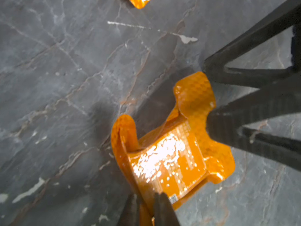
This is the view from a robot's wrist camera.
Ignoring sideways offset, the orange cookie @ <168, 158> is ahead of the fingertips along the tool axis by 0.013 m.
Seen from the wrist camera, the orange cookie @ <168, 158> is offset from the fingertips by 0.012 m to the right.
